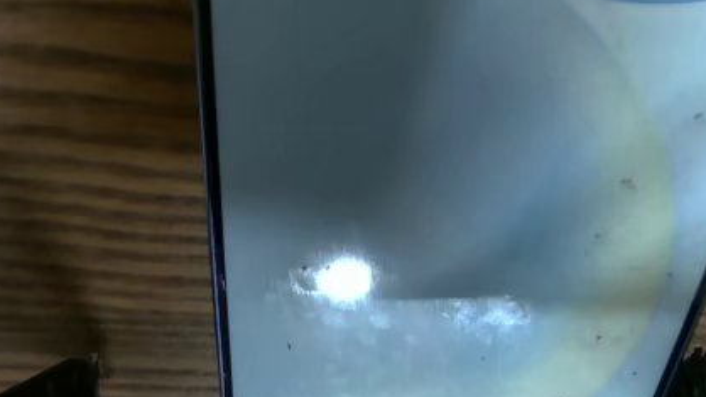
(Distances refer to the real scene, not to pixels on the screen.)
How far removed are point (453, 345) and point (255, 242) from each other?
39mm

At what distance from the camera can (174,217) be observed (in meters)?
0.091

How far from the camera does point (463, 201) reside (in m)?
0.084

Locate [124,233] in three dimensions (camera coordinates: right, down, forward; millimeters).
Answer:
(-38, 6, 93)

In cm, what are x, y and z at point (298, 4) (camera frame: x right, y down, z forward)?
(-0.7, -2.5, 7.2)

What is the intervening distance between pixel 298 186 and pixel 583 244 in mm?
46

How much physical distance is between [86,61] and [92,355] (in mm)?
56

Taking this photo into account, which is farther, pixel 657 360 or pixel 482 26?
pixel 657 360

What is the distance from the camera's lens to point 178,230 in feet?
0.303

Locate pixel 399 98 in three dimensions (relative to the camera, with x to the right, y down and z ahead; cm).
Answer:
(0.7, -1.4, 7.7)

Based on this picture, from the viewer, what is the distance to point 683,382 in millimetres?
98

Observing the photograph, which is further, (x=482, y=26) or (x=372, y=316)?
(x=372, y=316)

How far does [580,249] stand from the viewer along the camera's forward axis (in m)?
0.087

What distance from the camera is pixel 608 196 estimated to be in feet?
0.272

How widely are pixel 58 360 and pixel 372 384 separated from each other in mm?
60

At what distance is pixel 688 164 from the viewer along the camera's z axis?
0.265 feet

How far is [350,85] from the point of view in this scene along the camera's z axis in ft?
0.250

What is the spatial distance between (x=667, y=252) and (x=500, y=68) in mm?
43

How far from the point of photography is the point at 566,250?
87 mm

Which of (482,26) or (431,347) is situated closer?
(482,26)

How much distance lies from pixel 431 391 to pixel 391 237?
0.034 m
